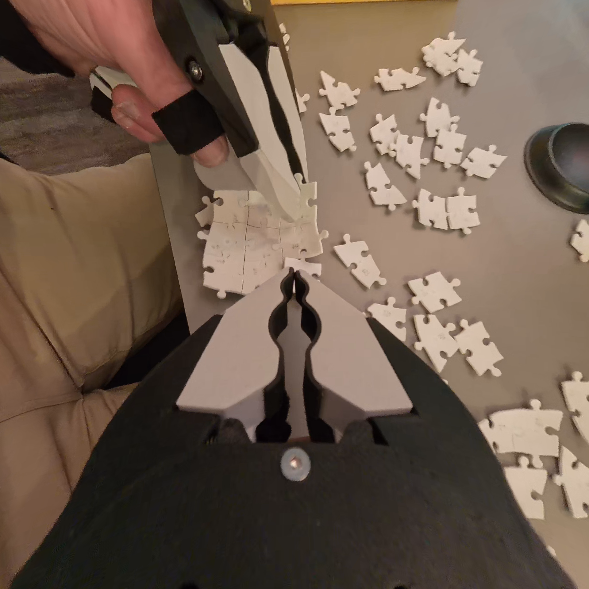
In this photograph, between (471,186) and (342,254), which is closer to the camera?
(342,254)

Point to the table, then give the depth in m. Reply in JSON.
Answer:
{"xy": [398, 48], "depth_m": 0.242}

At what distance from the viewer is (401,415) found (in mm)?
63

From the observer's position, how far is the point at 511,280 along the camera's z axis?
7.59 inches

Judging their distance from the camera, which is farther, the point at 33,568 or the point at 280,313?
the point at 280,313

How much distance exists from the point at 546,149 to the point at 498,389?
20.7 centimetres

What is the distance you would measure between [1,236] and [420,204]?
0.338 m

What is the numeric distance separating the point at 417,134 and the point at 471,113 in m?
0.061

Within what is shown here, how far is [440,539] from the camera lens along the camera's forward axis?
0.041 m

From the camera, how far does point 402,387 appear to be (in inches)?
2.73

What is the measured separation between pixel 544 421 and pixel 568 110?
0.288 metres

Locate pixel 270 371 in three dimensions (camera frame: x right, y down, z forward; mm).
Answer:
(-7, 23, 74)

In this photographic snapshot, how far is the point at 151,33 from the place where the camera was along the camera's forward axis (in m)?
0.104

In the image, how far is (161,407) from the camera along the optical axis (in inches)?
2.49

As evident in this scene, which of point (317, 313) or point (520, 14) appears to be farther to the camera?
point (520, 14)

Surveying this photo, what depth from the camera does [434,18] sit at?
0.255 m

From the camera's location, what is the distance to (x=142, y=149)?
3.218 feet

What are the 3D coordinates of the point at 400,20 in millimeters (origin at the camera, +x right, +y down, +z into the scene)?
(108, -278, 251)
